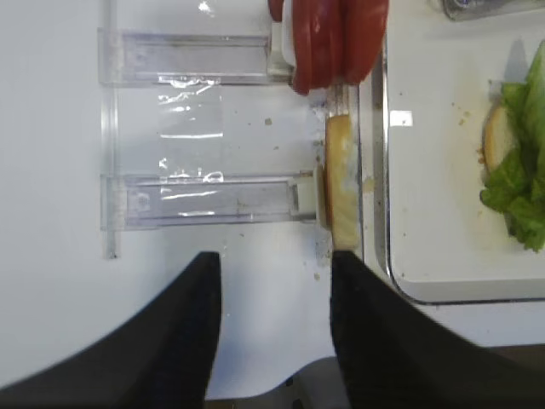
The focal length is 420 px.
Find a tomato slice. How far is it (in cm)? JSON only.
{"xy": [366, 16], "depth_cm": 24.3}
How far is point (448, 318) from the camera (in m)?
0.320
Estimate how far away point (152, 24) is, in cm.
30.5
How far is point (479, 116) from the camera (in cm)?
32.2
